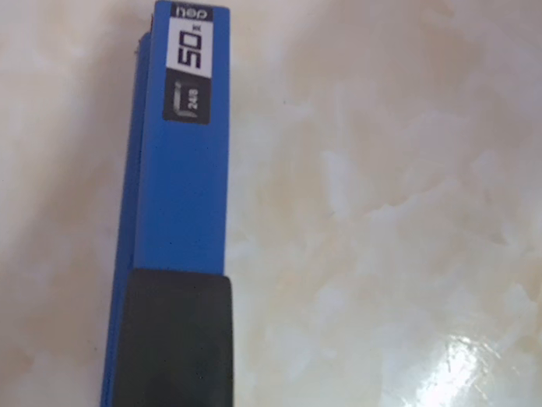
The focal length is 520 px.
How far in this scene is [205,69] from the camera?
14.7cm

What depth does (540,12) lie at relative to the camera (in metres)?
0.226

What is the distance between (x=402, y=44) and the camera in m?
0.210

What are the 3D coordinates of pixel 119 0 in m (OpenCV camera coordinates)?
(-0.057, -0.070, 0.185)

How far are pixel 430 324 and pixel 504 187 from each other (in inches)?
2.20

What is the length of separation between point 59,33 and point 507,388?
197 mm

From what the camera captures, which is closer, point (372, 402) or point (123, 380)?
point (123, 380)

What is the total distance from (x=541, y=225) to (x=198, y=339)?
15.0 cm

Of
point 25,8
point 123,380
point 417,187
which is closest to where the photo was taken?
point 123,380

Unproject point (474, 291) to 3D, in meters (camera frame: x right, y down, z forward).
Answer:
(0.069, 0.029, 0.203)

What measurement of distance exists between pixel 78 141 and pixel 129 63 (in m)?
0.033

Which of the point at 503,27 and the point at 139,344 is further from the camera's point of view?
the point at 503,27

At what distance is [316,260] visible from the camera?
19.0 cm

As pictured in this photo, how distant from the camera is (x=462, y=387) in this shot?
0.197 m

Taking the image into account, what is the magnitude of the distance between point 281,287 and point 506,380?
0.276ft

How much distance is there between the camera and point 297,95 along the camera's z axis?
0.646 feet

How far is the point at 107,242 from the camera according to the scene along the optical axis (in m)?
0.173

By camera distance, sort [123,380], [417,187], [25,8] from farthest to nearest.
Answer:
[417,187], [25,8], [123,380]

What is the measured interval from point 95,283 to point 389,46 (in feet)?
0.448

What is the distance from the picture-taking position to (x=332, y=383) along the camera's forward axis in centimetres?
18.6

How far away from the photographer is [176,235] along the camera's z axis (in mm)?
129

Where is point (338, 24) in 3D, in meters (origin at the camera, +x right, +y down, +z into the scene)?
(0.023, -0.064, 0.205)

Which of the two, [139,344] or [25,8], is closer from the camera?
[139,344]
